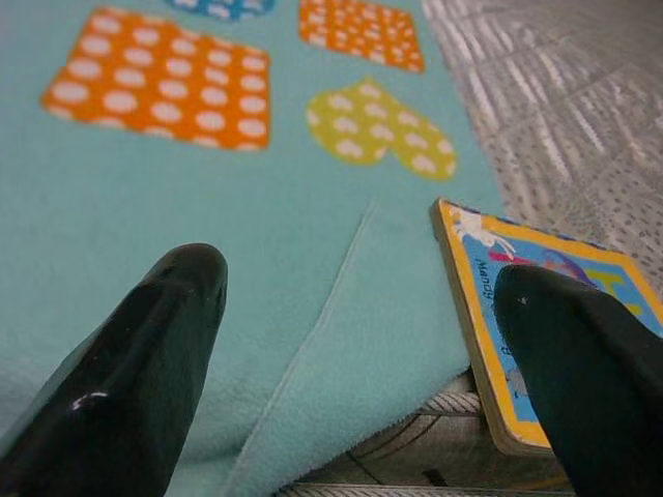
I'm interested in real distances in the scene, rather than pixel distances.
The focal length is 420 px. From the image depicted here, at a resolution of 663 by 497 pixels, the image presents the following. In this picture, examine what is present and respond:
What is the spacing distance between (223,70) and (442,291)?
8.99 inches

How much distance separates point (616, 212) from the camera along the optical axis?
385mm

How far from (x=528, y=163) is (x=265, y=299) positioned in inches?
11.80

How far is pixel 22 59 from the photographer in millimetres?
256

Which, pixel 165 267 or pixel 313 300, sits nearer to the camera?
pixel 165 267

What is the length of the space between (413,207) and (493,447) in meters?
0.148

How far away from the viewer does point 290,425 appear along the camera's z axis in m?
0.168

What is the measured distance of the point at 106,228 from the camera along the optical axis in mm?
203

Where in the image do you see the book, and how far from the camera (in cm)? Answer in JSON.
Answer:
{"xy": [485, 309], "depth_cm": 23.4}

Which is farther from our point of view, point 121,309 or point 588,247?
point 588,247

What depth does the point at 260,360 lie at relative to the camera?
179 mm

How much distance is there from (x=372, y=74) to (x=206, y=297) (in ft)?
1.153

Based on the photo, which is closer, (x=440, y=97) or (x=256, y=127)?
(x=256, y=127)

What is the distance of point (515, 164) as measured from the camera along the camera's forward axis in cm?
37.8

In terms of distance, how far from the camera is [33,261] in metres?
0.182

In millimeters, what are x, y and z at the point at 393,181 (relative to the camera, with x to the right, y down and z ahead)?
(41, -45, 295)

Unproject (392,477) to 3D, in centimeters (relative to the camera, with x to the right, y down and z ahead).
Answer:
(2.9, 11.7, 21.2)

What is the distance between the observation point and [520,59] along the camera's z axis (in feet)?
1.819
